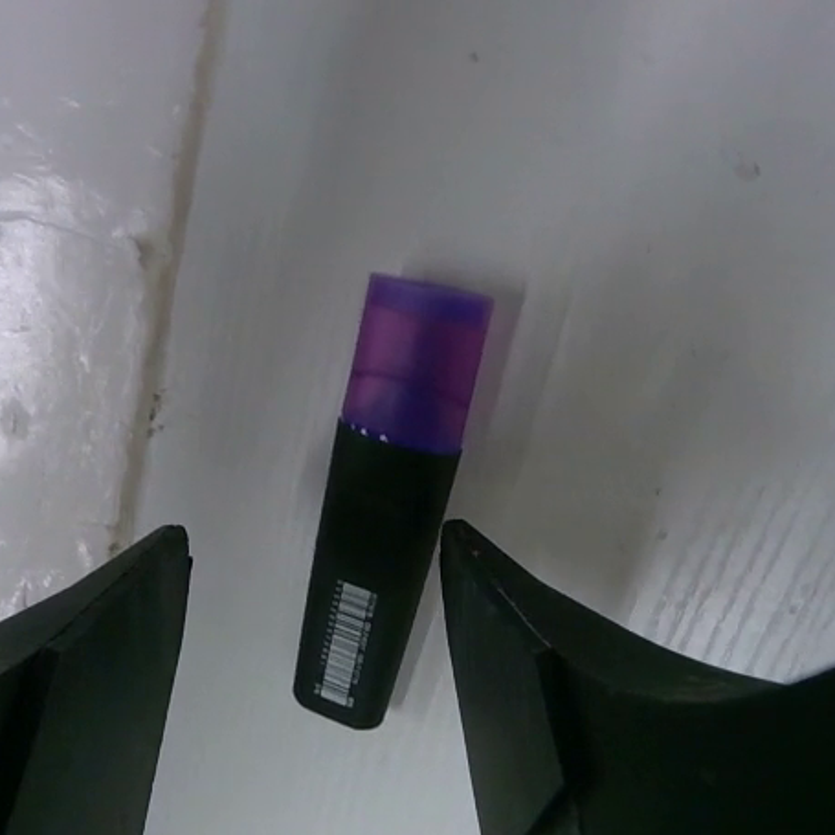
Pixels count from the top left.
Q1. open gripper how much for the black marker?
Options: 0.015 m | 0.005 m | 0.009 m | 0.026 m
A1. 0.026 m

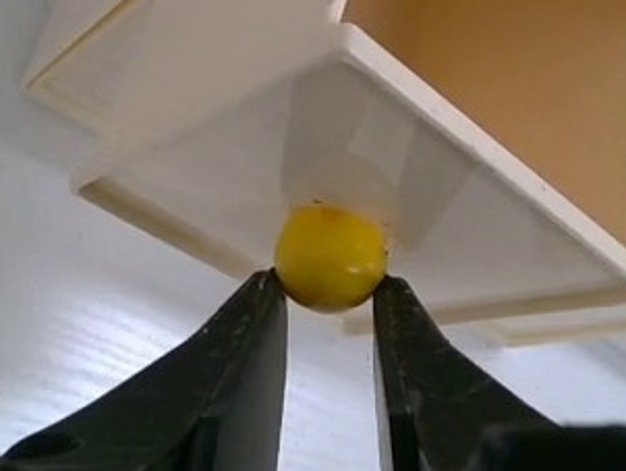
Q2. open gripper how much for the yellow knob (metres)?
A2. 0.018 m.

